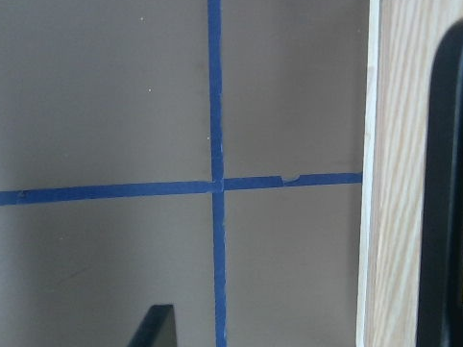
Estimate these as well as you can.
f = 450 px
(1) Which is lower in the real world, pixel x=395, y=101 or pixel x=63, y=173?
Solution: Pixel x=63, y=173.
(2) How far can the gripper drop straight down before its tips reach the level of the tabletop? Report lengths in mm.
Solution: 212 millimetres.
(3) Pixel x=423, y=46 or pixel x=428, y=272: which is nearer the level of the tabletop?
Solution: Pixel x=423, y=46.
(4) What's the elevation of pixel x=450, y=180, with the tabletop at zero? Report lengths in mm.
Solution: 244 millimetres.
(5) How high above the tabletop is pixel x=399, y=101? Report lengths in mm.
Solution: 158 millimetres.
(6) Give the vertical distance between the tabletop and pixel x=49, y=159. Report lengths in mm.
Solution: 0 millimetres.
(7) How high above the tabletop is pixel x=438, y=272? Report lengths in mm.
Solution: 243 millimetres.
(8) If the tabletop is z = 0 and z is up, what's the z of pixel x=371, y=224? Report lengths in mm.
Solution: 18 millimetres.
